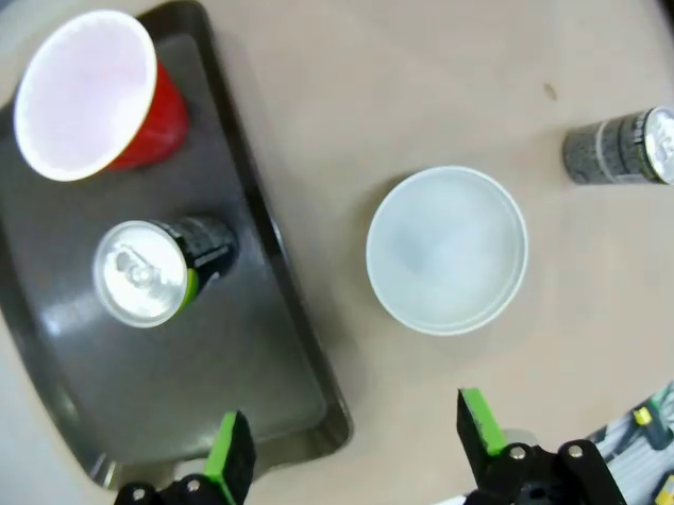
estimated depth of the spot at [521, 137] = 0.304 meters
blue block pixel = not in view
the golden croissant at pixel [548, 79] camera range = golden croissant not found
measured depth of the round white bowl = 0.302 meters
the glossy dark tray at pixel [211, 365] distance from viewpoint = 0.292 meters
